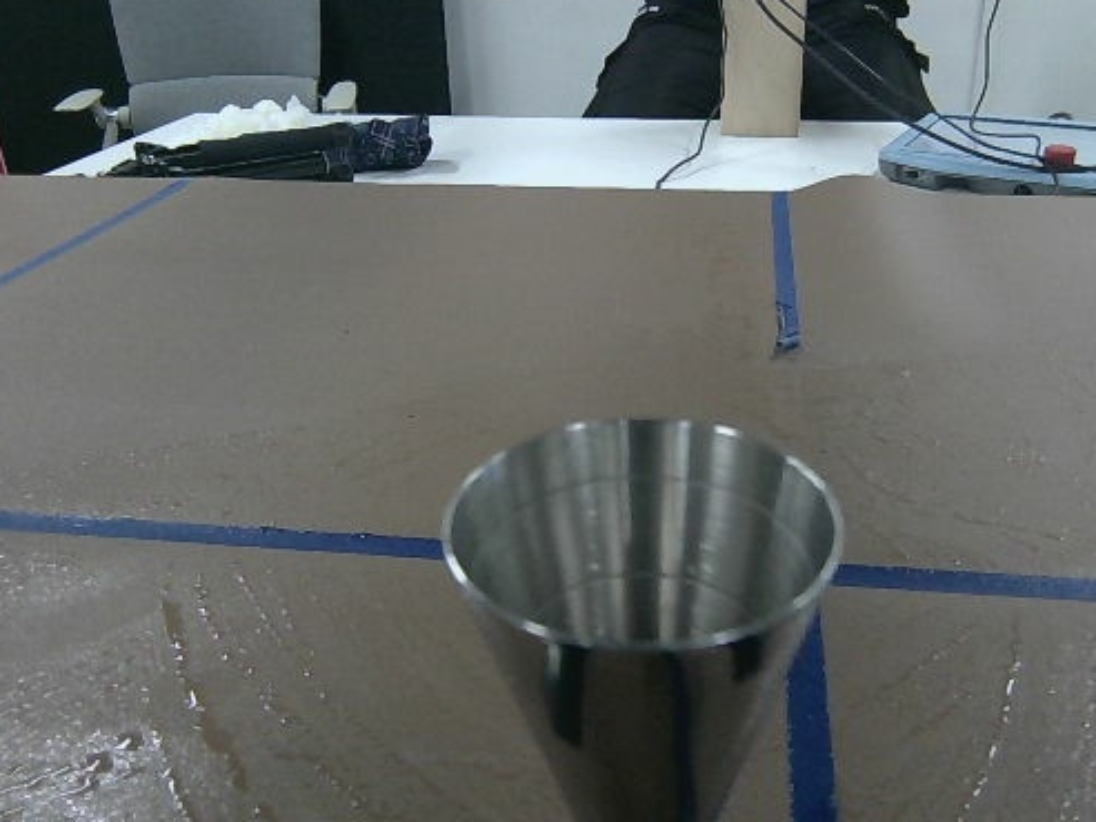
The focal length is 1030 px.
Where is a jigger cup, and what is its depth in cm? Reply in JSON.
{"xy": [643, 565], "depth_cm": 14.8}
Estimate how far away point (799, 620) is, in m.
0.115
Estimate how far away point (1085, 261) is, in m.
0.541
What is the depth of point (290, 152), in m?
1.022
